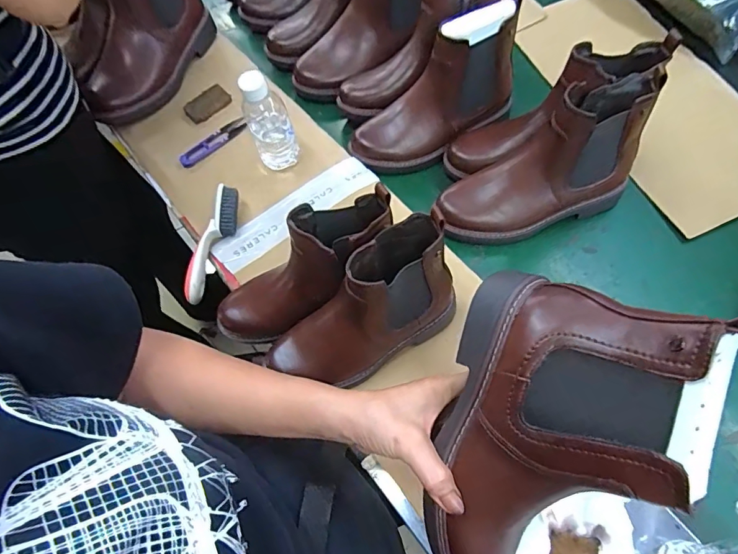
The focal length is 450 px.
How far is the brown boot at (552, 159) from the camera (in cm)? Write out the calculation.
Edges: (455, 239), (663, 65)
Physical size across the view ≈ 36.2 cm
Apparent size = sqrt((663 - 455)^2 + (239 - 65)^2) = 271 px
Distance = focal length * physical size / apparent size = 450 * 36.2 / 271 = 60.1 cm
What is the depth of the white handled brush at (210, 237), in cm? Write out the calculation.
Edges: (235, 188), (191, 305)
Physical size across the view ≈ 17.0 cm
Apparent size = sqrt((235 - 191)^2 + (305 - 188)^2) = 125 px
Distance = focal length * physical size / apparent size = 450 * 17.0 / 125 = 61.2 cm
